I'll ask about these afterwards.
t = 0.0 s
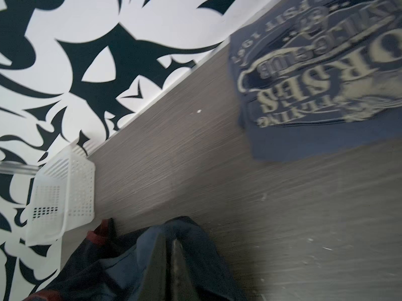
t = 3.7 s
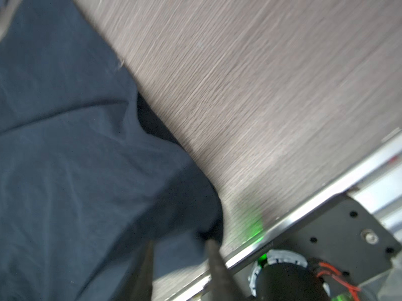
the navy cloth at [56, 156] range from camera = 227 mm.
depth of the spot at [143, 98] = 193 mm.
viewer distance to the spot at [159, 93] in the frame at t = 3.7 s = 189 mm.
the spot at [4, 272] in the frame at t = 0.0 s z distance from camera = 471 mm.
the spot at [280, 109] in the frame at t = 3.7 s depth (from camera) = 170 mm.
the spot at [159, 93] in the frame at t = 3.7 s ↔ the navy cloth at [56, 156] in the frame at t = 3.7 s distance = 180 mm.
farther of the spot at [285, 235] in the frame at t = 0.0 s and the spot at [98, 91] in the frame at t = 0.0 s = The spot at [98, 91] in the frame at t = 0.0 s.
